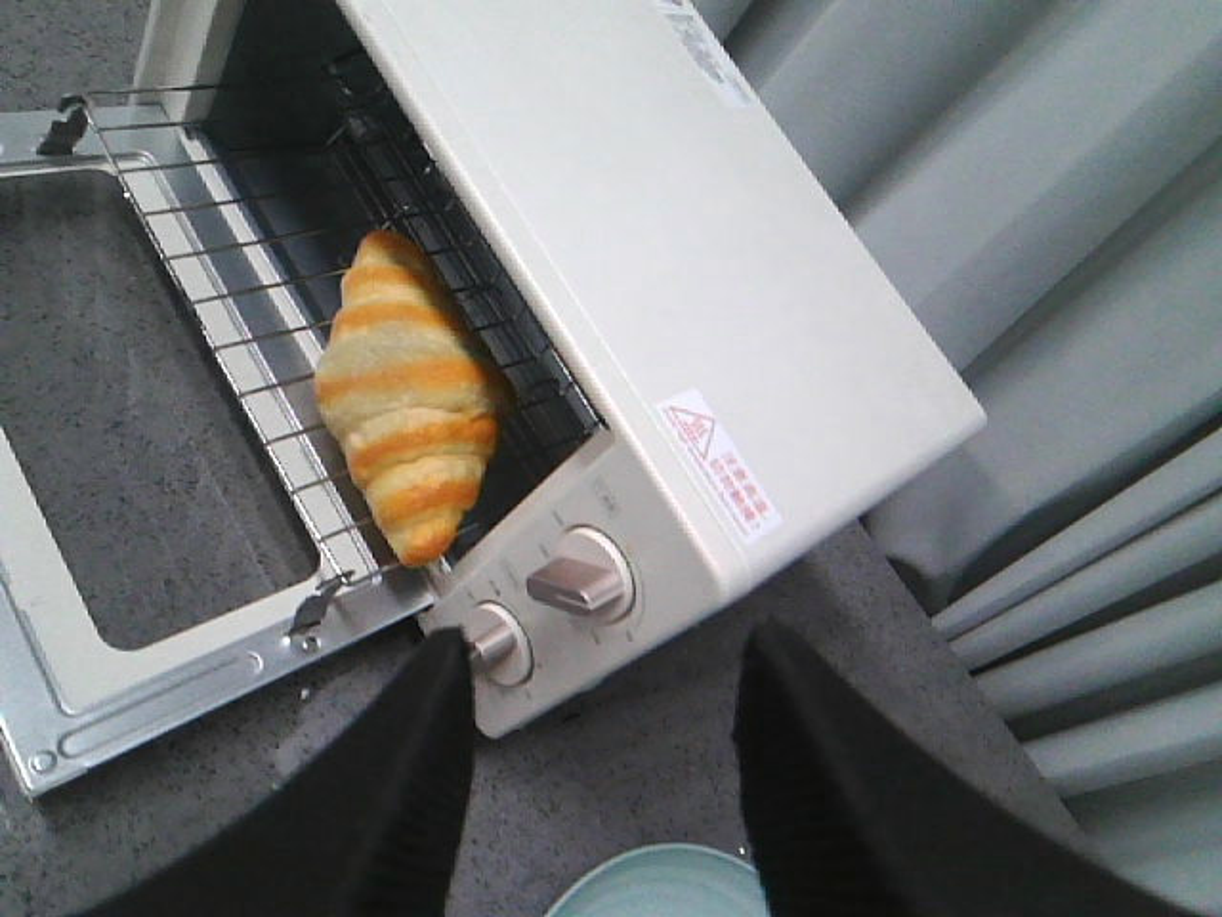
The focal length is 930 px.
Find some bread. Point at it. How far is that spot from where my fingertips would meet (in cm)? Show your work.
Where the fingertips would meet: at (624, 692), depth ≈ 11.7 cm
Bread: at (409, 392), depth ≈ 36.9 cm
Forward = object depth - fingertip depth = 36.9 - 11.7 = 25.2 cm
Right of the fingertips ≈ -8.3 cm
Down from the fingertips ≈ -5.0 cm
Distance = √(forward² + right² + down²) = √(25.2² + (-8.3)² + (-5.0)²) = 27.0 cm
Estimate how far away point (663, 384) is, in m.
0.331
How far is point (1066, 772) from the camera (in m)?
0.655
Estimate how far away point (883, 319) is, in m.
0.439
